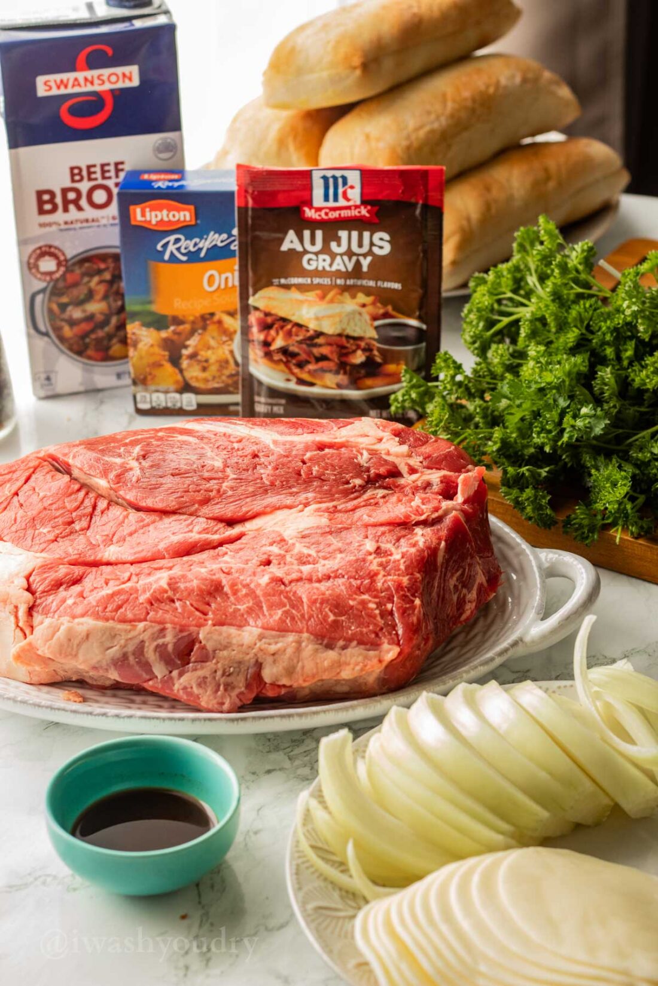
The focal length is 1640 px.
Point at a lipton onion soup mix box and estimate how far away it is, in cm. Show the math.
Location: (182, 290)
Endpoints: (174, 171), (188, 412)
Size in the image = sqrt((188 - 174)**2 + (412 - 171)**2) = 241 px
True size ~ 13.6 cm
Distance = focal length * true size / size in the image = 1640 * 13.6 / 241 = 92.5 cm
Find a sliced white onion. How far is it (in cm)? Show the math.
Location: (478, 771)
Endpoints: (410, 708), (547, 836)
Size in the image = sqrt((547 - 410)**2 + (836 - 708)**2) = 187 px
True size ~ 6.4 cm
Distance = focal length * true size / size in the image = 1640 * 6.4 / 187 = 56.1 cm
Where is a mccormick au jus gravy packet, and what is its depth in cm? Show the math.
Location: (335, 287)
Endpoints: (310, 415), (363, 167)
Size in the image = sqrt((363 - 310)**2 + (415 - 167)**2) = 254 px
True size ~ 13.7 cm
Distance = focal length * true size / size in the image = 1640 * 13.7 / 254 = 88.5 cm
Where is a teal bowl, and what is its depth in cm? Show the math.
Location: (144, 773)
Endpoints: (47, 820), (238, 801)
Size in the image = sqrt((238 - 47)**2 + (820 - 801)**2) = 192 px
True size ~ 6.7 cm
Distance = focal length * true size / size in the image = 1640 * 6.7 / 192 = 57.2 cm
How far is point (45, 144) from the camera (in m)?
0.904
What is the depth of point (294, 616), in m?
0.645
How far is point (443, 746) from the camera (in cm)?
56.4
